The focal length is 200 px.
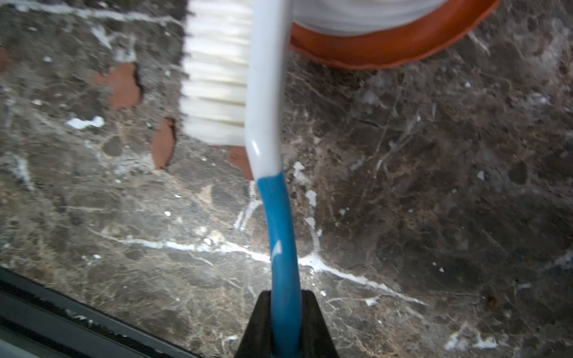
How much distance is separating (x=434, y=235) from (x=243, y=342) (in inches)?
6.74

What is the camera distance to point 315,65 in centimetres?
15.7

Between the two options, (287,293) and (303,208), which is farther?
(303,208)

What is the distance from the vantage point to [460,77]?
0.513ft

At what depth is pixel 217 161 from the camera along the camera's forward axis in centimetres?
16.3

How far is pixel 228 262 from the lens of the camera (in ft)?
0.550

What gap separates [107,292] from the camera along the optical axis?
17.1cm

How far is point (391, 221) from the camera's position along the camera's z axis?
0.164 m

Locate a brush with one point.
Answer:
(266, 93)

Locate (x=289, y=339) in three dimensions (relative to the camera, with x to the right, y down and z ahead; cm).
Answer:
(0.2, 4.7, 6.4)

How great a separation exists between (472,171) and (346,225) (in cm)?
10.8

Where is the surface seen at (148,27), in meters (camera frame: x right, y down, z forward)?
(-0.105, -0.113, 0.156)

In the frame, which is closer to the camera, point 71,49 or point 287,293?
point 287,293

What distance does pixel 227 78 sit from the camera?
0.273ft

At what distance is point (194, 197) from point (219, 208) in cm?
2.2

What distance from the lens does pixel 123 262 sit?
0.555ft

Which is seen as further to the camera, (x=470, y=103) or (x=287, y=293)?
(x=470, y=103)

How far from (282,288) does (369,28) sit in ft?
0.588
